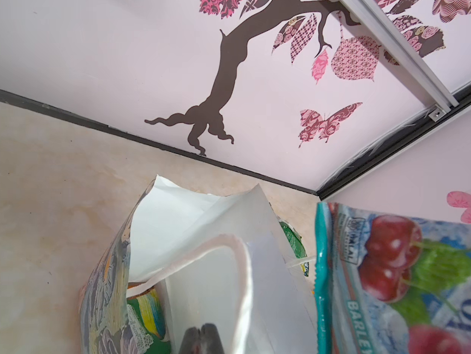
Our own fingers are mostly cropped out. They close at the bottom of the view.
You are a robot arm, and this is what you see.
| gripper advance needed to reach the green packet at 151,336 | 15.5 cm. |
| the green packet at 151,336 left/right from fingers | Left 5.8 cm. |
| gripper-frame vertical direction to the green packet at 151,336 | Down. |
